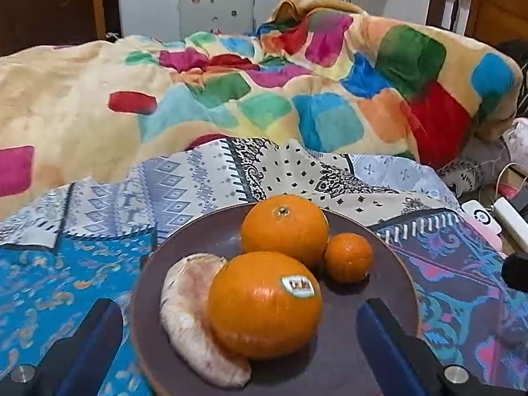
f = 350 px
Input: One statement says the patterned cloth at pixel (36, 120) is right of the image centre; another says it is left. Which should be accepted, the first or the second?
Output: the second
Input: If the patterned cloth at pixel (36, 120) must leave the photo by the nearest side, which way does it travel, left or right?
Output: left
